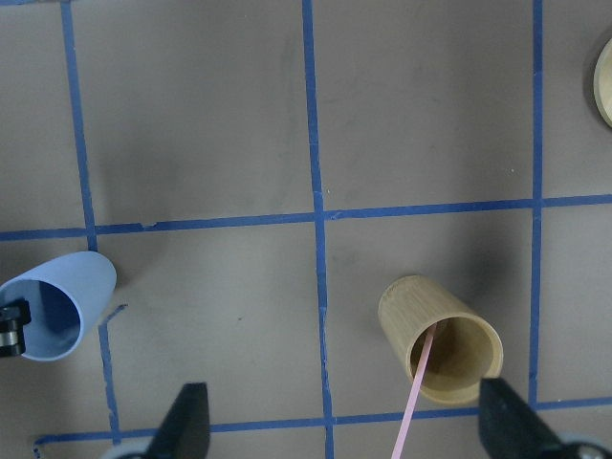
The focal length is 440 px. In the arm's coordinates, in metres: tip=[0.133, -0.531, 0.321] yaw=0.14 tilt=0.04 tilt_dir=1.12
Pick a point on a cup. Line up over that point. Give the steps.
Cup: at (67, 291)
Going straight down, the gripper lands at: (313, 258)
Gap right in the image ≈ -0.208 m
Gap up in the image ≈ -0.006 m
Image right, in the arm's axes = (cos(yaw), sin(yaw)) = (cos(0.14), sin(0.14)) = (0.990, 0.140)
Image up, in the arm's axes = (-sin(yaw), cos(yaw)) = (-0.140, 0.990)
Move = gap right × image right + gap up × image up = -0.208 × (0.990, 0.140) + (-0.006) × (-0.140, 0.990) = (-0.205, -0.035) m
Target = tip + move = (0.133, -0.531) + (-0.205, -0.035) = (-0.072, -0.566) m
Length of the move = √((-0.205)² + (-0.035)²) = 0.208 m
Lined up before the move (within 0.02 m)? 0.208 ≥ 0.02, so no
